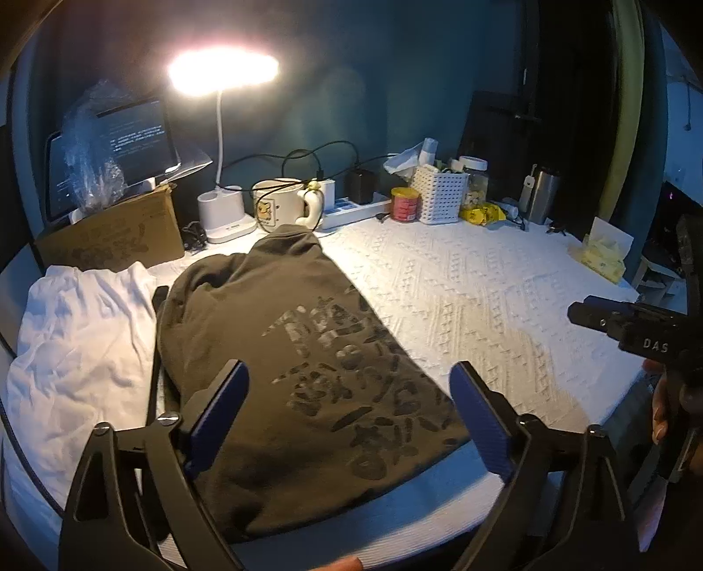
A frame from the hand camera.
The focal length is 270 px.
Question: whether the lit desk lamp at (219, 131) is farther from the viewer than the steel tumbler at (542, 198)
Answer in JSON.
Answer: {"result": false}

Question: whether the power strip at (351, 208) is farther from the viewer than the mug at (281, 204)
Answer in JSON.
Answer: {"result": true}

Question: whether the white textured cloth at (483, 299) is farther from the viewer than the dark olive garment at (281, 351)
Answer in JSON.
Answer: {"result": true}

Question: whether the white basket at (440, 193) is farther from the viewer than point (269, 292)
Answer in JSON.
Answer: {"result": true}

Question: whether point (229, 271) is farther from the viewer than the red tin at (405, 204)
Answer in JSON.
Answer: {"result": false}

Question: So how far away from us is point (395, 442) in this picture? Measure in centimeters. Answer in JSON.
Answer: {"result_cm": 18.9}

